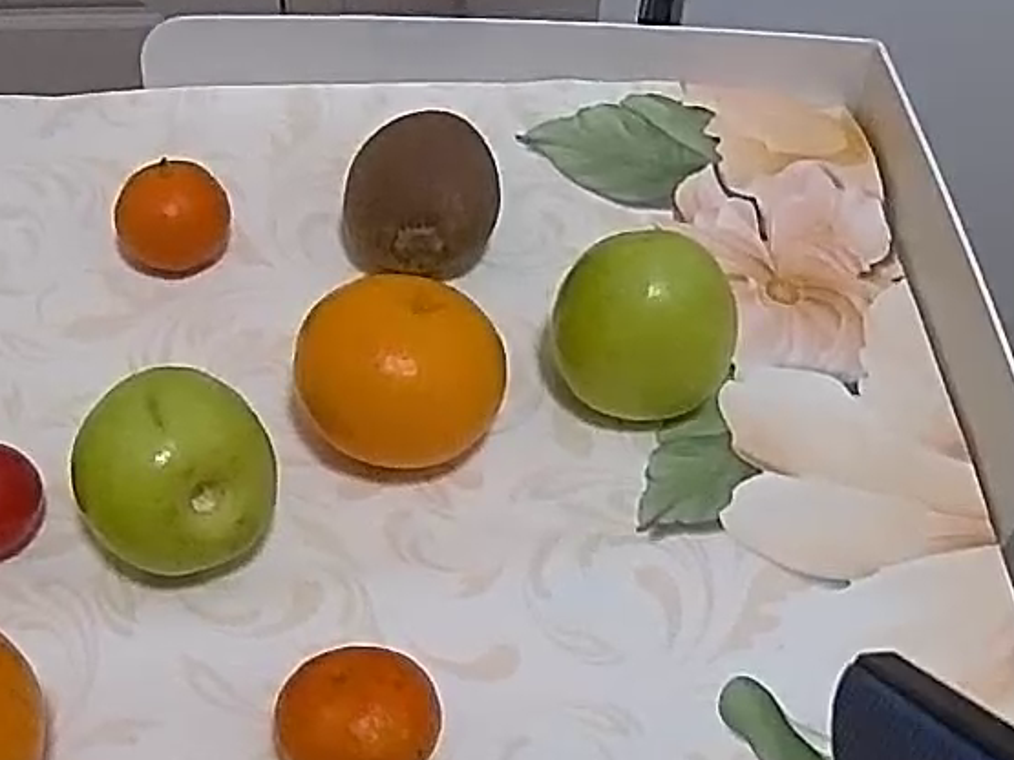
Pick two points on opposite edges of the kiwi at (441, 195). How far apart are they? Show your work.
Actual size ≈ 5.0 cm
Edges: (345, 187), (501, 201)
Apparent size = √((501 − 345)² + (201 − 187)²) = 157 px
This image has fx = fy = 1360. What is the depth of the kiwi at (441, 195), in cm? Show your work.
Distance from the camera = focal length × actual size / apparent size = 1360 × 5.0 / 157 = 43.3 cm
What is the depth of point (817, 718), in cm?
32.9
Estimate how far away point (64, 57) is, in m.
1.515
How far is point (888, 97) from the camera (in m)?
0.454
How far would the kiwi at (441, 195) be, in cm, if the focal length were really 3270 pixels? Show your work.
Distance from the camera = focal length × actual size / apparent size = 3270 × 5.0 / 157 = 104.1 cm
